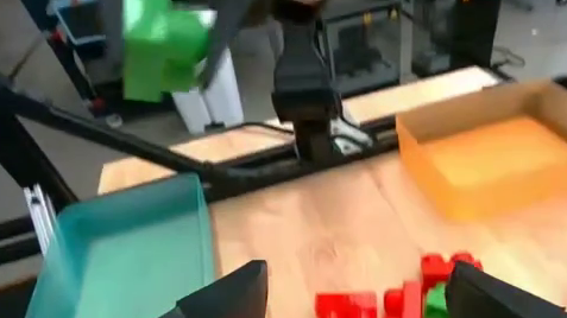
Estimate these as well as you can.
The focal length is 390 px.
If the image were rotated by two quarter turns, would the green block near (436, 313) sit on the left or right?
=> left
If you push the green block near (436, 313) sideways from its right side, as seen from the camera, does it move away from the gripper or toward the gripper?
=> toward the gripper
